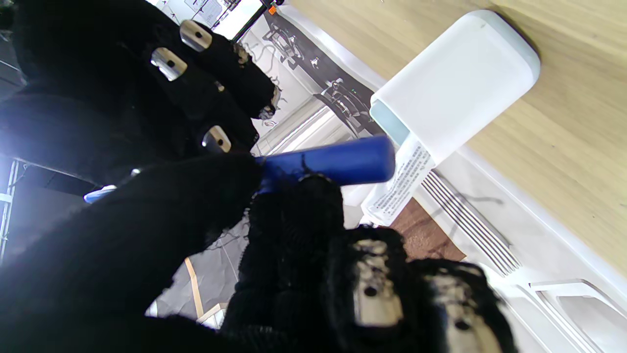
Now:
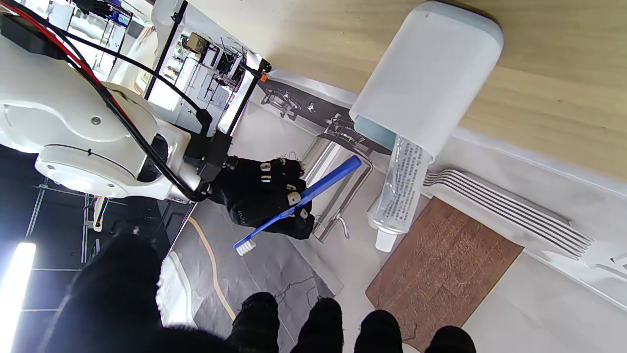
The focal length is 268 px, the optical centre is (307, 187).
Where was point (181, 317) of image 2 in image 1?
hidden
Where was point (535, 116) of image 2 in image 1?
[524, 151]
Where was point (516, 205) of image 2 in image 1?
[473, 218]
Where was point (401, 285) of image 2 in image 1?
hidden
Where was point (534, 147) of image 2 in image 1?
[507, 174]
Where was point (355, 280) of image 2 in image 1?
hidden
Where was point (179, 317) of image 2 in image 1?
hidden
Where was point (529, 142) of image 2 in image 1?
[506, 169]
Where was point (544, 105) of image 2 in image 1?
[538, 144]
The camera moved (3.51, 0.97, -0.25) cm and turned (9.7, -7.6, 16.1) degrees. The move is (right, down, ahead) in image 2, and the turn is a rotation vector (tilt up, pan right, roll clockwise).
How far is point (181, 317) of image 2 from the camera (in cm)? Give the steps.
Same point in image 1: hidden, so can't triangulate
Depth by eye: about 102.3 cm
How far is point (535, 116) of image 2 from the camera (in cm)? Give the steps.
Same point in image 1: (524, 151)
Lens distortion: small
Corrected for the turn = (524, 151) rotated by (-9.7, 7.6, -16.1) degrees = (567, 125)
Parallax in x = 567 - 535 = 32 px
Pixels from centre = 567 - 307 = 260 px
Depth = (focal length * move right - pixels from centre * move ahead) / parallax = (268 * 3.51 - 260 * (-0.25)) / 32 = (940.68 - (-65)) / 32 = 1005.68 / 32 = 31.4 cm
